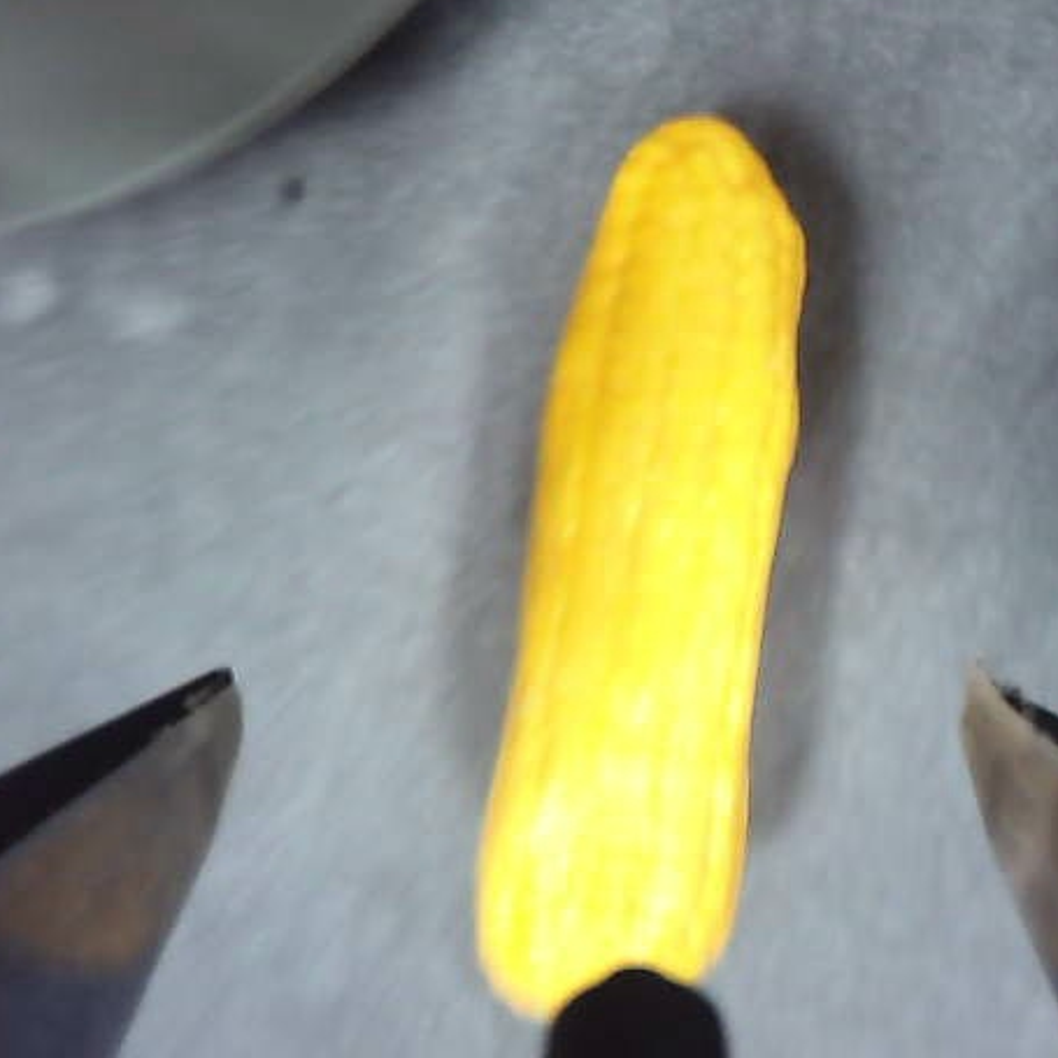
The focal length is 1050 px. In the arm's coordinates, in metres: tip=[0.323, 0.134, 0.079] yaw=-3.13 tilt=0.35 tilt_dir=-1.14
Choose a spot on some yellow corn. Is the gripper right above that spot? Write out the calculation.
Yellow corn: pixel (617, 815)
Going straight down, the gripper lands at: (654, 695)
Offset right in the picture ≈ -0.005 m
Offset up in the picture ≈ -0.017 m
Picture right, in the arm's axes = (cos(yaw), sin(yaw)) = (cos(-3.13), sin(-3.13)) = (-1.000, -0.012)
Picture up, in the arm's axes = (-sin(yaw), cos(yaw)) = (0.012, -1.000)
Move = offset right × picture right + offset up × picture up = -0.005 × (-1.000, -0.012) + (-0.017) × (0.012, -1.000) = (0.005, 0.017) m
Target = tip + move = (0.323, 0.134) + (0.005, 0.017) = (0.328, 0.151) m
Length of the move = √(0.005² + 0.017²) = 0.018 m
Lined up (within 0.02 m)? 0.018 < 0.02, so yes
